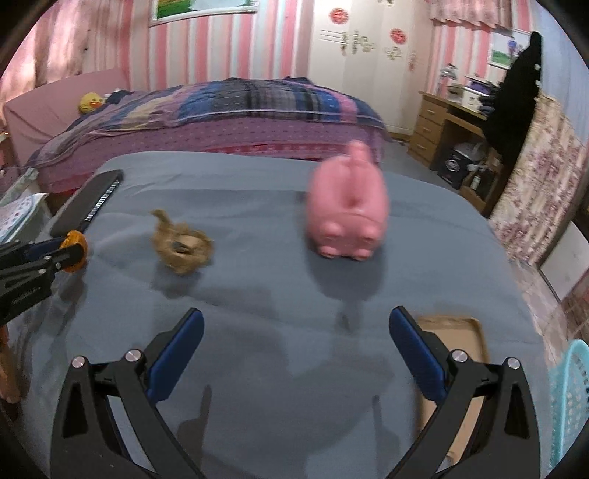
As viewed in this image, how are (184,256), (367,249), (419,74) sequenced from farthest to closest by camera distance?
(419,74) > (367,249) > (184,256)

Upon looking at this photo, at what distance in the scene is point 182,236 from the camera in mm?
170

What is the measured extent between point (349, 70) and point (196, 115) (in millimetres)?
1949

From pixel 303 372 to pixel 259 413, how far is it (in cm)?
3.9

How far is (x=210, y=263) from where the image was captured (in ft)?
0.615

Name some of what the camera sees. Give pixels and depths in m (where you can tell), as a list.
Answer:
- phone case (457,332): 0.143 m
- basket (569,398)

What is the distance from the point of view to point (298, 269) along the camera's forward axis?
0.191m

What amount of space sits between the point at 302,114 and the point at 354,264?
0.924 metres

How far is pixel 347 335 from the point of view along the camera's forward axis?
5.85 inches

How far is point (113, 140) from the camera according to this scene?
73.7 centimetres

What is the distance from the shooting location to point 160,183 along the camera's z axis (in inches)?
10.66

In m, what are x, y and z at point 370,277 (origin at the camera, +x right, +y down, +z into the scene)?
(0.066, 0.031, 0.189)

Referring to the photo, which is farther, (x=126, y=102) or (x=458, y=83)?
(x=458, y=83)

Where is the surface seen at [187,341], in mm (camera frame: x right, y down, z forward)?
(-48, 44, 86)

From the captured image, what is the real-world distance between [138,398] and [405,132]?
316.1cm

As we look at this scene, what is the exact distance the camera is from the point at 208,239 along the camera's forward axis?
18.7 cm

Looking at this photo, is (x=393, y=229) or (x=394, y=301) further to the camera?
(x=393, y=229)

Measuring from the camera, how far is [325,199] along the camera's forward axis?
0.177 metres
